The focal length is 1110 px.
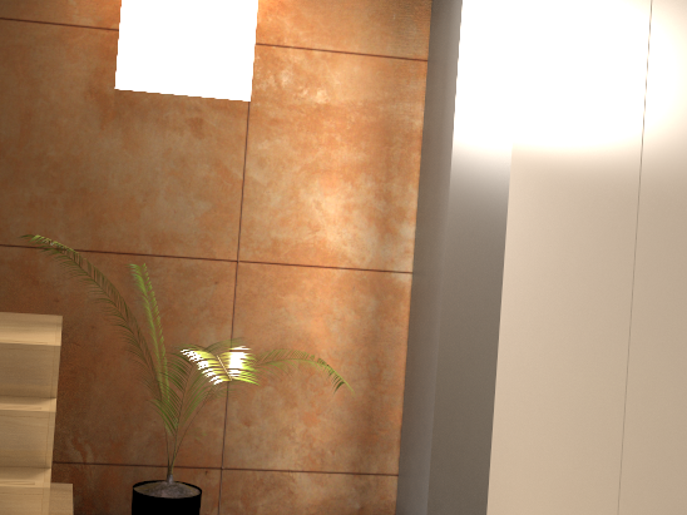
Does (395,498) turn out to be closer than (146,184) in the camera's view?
No

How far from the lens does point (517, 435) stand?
334 cm

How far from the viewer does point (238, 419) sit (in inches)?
195

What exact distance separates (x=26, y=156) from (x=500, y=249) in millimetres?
2079

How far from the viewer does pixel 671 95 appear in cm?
260

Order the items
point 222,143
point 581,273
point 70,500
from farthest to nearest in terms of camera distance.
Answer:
point 222,143 → point 70,500 → point 581,273

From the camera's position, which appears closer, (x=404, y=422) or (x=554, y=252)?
(x=554, y=252)

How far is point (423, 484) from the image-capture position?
4798 mm

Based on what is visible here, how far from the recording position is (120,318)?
4.81m

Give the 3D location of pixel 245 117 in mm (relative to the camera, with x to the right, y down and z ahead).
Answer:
(-437, -623, 4894)

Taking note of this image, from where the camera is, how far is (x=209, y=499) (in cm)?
494

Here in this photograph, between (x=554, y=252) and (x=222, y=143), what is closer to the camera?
(x=554, y=252)

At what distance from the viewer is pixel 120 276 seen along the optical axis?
4.80 metres

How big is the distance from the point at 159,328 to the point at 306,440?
2.73ft

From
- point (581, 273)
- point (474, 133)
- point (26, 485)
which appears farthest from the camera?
point (474, 133)

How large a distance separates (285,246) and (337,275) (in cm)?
28

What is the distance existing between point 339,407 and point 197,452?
2.18ft

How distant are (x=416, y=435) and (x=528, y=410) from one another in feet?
5.53

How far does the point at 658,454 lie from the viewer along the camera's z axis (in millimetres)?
2589

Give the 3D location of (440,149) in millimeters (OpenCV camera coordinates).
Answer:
(417, -466, 4827)

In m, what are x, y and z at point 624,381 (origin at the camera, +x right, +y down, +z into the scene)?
(0.67, 0.29, 2.75)

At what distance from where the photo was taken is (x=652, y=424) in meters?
2.62

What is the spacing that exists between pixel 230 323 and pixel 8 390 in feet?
4.44
